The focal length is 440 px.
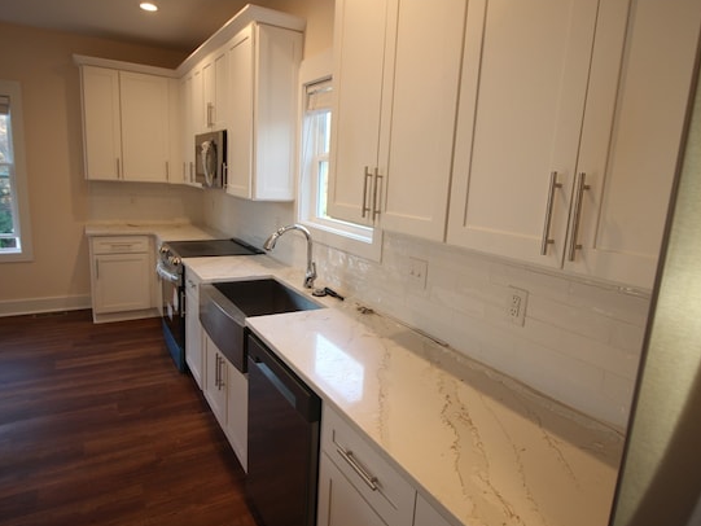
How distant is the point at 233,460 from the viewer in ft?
7.51

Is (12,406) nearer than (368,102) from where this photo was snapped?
No

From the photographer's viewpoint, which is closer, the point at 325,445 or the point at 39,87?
the point at 325,445

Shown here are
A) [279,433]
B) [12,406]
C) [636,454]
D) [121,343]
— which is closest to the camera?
[636,454]

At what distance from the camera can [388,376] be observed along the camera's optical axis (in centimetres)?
139

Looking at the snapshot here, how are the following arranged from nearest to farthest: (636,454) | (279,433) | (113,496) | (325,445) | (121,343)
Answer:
(636,454) → (325,445) → (279,433) → (113,496) → (121,343)

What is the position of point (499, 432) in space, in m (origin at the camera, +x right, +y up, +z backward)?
(0.38, -0.43, -1.12)

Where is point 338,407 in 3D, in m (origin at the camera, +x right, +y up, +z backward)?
(-0.03, -0.40, -1.20)

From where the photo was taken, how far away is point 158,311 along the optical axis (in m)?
4.35

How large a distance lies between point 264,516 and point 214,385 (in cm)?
92

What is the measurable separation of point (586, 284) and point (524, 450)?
466 mm

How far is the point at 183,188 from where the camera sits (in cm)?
483

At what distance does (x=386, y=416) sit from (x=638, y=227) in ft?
2.39

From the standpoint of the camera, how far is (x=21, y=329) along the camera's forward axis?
3.91m

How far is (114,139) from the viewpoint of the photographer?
13.5 ft

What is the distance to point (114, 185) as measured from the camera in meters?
4.48

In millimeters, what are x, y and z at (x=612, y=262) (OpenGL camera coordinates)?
(497, 1, -833)

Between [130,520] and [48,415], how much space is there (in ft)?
3.78

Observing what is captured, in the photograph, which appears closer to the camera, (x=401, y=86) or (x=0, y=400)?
(x=401, y=86)

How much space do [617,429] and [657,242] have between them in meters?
0.61

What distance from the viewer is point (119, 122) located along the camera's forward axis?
4106 millimetres

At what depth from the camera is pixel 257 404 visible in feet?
5.63

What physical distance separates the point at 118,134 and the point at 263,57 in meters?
2.30
